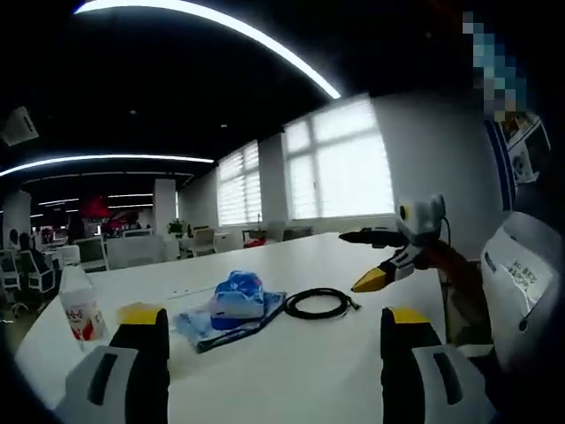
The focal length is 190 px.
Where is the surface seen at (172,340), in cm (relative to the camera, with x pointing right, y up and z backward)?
(-18.3, -20.0, -23.2)

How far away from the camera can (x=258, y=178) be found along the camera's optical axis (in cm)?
374.5

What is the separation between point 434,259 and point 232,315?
36.3 centimetres

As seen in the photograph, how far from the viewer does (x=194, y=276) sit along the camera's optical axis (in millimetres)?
635

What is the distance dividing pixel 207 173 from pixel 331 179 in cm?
372.2

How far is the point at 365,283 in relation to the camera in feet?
0.730

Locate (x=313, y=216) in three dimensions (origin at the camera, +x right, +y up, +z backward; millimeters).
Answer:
(541, 96, -2945)

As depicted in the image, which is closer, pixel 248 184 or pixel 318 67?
pixel 318 67

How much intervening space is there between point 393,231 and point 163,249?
1.387 m

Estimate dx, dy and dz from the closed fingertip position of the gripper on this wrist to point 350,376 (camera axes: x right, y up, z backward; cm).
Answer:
(8.5, -13.1, -2.8)

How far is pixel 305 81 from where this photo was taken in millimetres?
2250

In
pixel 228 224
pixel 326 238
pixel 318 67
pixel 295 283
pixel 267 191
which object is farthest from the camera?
pixel 228 224

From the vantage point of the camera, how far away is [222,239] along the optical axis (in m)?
3.431

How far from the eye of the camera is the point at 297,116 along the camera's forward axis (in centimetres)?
299.8

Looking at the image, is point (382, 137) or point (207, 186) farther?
point (207, 186)

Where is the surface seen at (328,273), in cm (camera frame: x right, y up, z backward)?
(16.0, -16.5, -58.1)

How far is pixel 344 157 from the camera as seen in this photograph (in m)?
2.488

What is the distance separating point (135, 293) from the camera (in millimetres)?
415

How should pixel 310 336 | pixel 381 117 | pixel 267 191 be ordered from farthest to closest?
pixel 267 191
pixel 381 117
pixel 310 336

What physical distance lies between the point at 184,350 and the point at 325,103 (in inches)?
131.85

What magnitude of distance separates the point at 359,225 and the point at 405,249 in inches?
91.43

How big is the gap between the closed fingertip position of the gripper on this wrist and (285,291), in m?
0.368

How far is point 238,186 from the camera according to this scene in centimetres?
418.6

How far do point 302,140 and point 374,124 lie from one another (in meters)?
1.308

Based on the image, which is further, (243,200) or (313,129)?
(243,200)

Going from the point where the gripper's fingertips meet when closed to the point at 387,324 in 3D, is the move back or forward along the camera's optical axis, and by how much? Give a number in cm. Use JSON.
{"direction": "back", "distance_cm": 4.8}

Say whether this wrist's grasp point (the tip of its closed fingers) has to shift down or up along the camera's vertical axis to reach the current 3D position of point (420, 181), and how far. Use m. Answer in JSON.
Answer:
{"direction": "up", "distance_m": 0.544}
